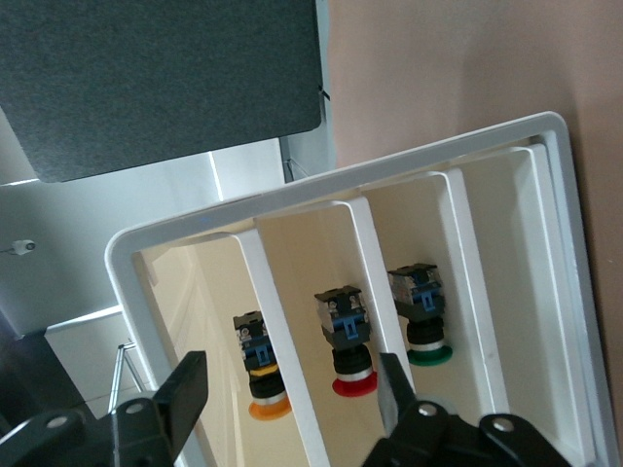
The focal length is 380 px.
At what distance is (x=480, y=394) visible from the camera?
276mm

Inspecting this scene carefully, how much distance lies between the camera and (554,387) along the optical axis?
0.980 feet

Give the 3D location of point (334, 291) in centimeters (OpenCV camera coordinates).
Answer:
(1.5, 4.1, 29.1)

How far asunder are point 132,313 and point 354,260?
0.447 ft

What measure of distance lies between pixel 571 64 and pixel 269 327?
25.5 cm

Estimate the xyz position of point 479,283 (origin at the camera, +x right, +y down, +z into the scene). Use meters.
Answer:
(0.109, 0.031, 0.249)

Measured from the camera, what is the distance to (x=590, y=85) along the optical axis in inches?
9.29

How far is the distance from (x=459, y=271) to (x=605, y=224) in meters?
0.100

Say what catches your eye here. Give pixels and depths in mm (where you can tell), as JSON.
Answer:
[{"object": "button", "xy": [261, 375], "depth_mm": 278}, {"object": "closed drawer", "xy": [156, 78]}]

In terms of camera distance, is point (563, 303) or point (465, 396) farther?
point (465, 396)

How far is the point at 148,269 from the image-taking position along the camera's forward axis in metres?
0.203

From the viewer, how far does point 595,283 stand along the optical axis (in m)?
0.268

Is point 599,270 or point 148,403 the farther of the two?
point 599,270

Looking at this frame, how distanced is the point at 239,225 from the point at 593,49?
23.8cm

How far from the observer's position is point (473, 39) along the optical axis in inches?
12.49

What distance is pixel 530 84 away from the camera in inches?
10.85

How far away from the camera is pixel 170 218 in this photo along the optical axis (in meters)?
0.191

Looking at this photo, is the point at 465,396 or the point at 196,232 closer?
the point at 196,232
